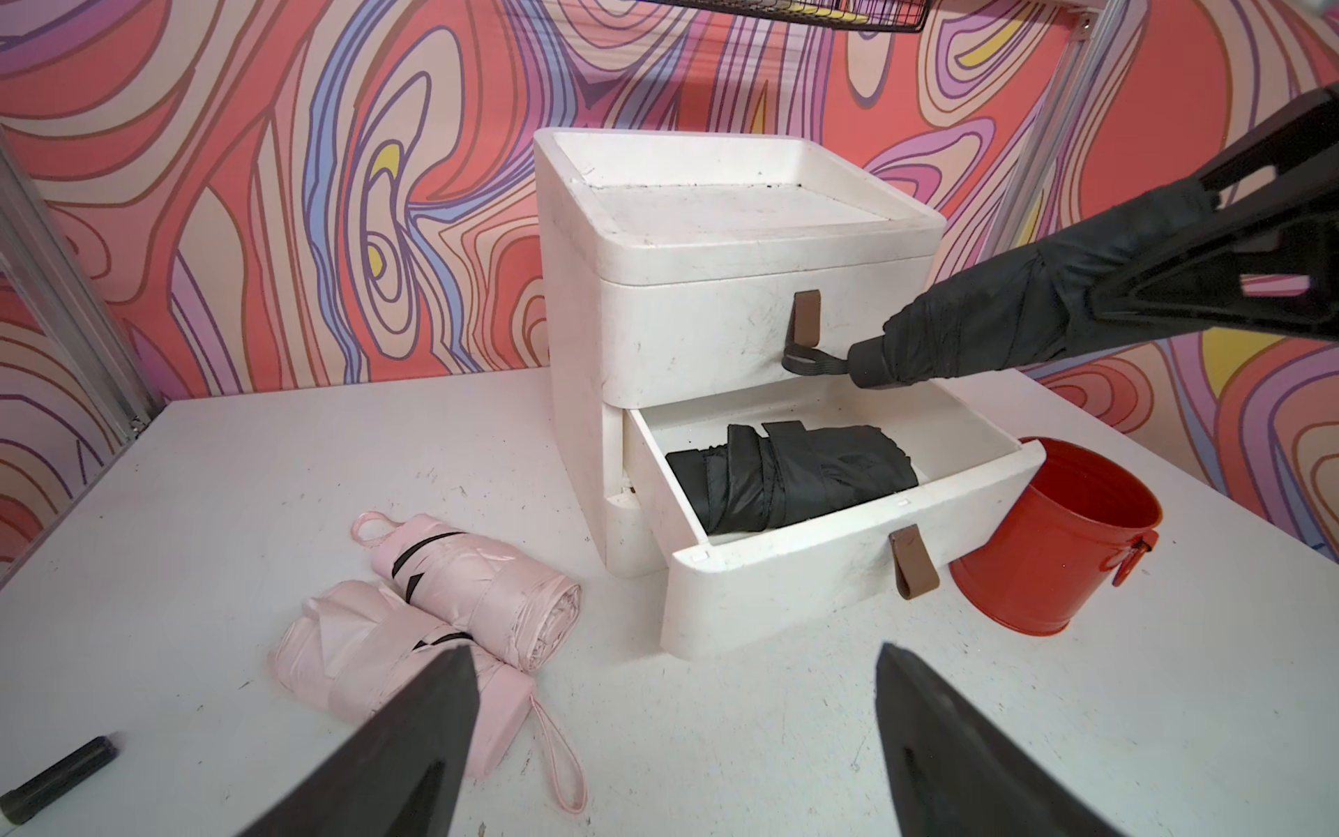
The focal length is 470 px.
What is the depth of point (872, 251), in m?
0.295
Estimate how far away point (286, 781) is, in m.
0.260
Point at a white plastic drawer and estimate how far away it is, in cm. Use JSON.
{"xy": [750, 585], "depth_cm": 23.2}
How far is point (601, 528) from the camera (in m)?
0.367
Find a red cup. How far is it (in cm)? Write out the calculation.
Position in the image: (1076, 530)
Edges: (1004, 624), (1115, 464)
Size in pixels = √((1115 - 1004)² + (624 - 464)²) = 195 px
Physical size ≈ 14.5 cm
Depth = focal length · physical size / size in pixels = 470 · 14.5 / 195 = 34.9 cm
